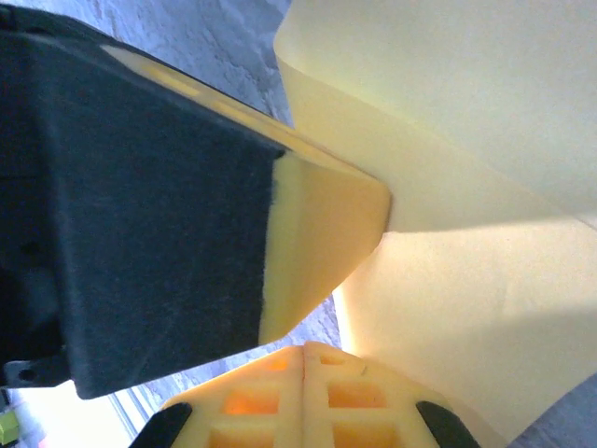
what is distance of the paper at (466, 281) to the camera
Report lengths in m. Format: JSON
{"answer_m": 0.08}
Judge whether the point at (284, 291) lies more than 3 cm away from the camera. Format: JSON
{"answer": true}
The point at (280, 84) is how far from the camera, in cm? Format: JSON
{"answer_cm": 10}
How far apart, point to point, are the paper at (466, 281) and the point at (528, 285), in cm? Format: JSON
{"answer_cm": 1}
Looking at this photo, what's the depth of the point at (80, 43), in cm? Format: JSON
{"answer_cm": 5}
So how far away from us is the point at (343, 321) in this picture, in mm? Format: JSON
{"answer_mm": 103}
